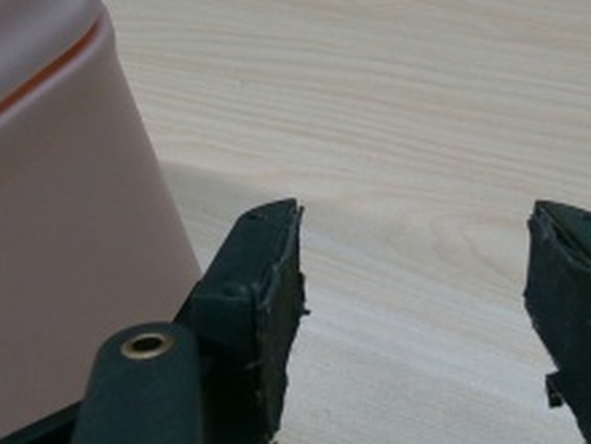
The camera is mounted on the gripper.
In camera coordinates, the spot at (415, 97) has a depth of 30.7 cm.
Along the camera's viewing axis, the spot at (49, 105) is 12.1 cm out.
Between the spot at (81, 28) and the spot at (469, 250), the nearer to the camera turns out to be the spot at (81, 28).
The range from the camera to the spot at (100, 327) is 15.5 cm.
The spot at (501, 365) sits 19.9 cm from the camera.
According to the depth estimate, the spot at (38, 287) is 13.3 cm from the camera.
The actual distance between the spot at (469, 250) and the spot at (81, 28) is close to 16.8 cm.
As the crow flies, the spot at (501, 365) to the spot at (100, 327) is 13.1 cm.
